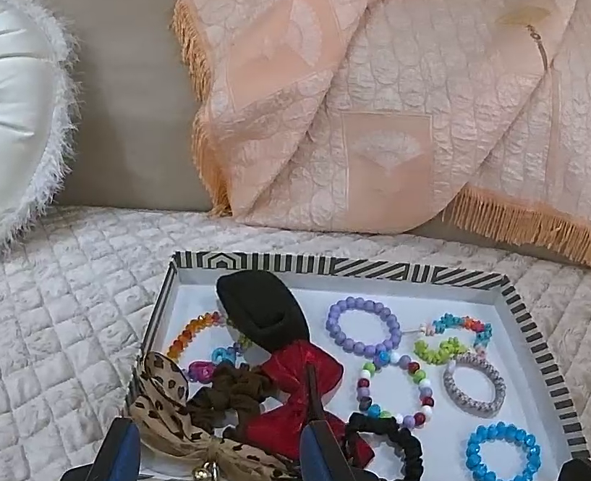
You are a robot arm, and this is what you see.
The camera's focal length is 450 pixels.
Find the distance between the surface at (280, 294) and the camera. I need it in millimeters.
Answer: 351 mm
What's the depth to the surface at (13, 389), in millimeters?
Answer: 293 mm
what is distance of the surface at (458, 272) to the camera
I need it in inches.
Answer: 16.4 in
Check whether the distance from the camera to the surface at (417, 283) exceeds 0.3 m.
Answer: Yep
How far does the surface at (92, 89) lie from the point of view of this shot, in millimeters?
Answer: 518 mm
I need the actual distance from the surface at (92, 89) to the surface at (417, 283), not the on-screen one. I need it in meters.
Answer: 0.454 m
